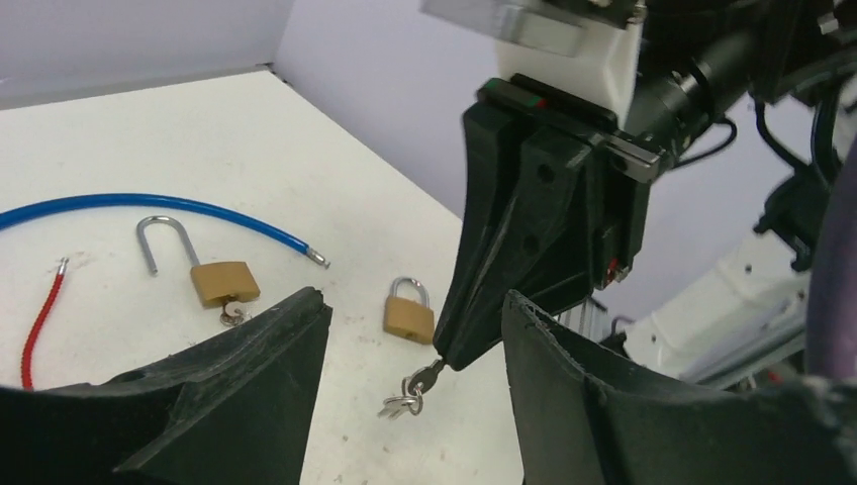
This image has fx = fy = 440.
> If the brass padlock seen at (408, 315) and the thin key seen at (430, 371) were lined up directly in front of the lens without changing how far each is from it, which would stay fully visible, the brass padlock or the thin key seen at (430, 371)?
The thin key
> In a camera coordinate system whose z axis points into the scene, would the thin key seen at (430, 371) sit at a lower z than the brass padlock?
Yes
